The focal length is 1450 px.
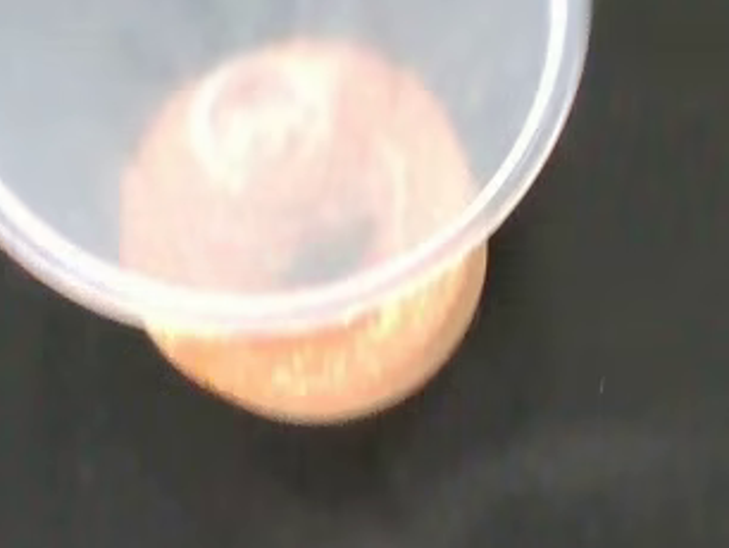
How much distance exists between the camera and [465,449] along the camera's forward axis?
32.4 cm

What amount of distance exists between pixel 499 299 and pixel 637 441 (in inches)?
1.73

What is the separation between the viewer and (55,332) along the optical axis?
0.34 meters

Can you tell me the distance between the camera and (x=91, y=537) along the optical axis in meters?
0.33

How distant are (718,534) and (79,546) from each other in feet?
0.46

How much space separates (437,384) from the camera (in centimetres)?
32.8

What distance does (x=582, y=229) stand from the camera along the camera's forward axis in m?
0.33

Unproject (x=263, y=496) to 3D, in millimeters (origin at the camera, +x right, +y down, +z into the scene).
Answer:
(-22, 50, 329)

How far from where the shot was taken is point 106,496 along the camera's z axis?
1.099 feet

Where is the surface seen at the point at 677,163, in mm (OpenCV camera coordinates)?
(72, -25, 329)

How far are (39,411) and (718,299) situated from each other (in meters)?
0.16

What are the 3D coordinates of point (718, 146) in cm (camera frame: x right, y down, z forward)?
(8.1, -2.9, 32.8)

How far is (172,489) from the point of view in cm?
33.3

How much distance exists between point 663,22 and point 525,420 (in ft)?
0.32

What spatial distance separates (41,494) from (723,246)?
16.4cm

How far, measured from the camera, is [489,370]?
0.33 metres

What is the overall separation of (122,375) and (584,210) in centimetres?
11.3

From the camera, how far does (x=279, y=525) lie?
32.7cm
